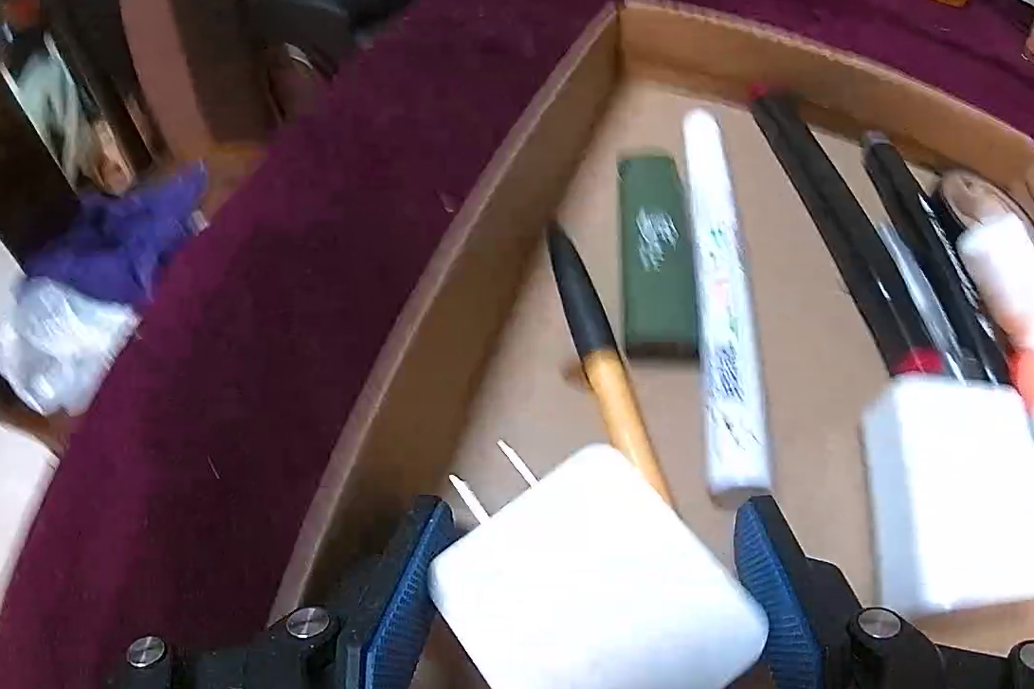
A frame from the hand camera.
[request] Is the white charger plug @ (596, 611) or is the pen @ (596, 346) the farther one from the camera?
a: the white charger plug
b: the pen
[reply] b
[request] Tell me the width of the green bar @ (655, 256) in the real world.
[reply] 2.1 centimeters.
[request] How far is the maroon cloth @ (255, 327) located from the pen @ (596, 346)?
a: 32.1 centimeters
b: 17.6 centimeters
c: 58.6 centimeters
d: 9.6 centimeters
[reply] d
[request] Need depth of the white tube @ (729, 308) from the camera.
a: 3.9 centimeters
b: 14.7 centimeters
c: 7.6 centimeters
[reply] b
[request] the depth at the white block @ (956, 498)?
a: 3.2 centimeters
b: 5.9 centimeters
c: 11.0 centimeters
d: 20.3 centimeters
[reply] c
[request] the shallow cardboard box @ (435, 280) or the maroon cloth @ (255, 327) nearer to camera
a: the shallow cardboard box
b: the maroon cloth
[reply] a
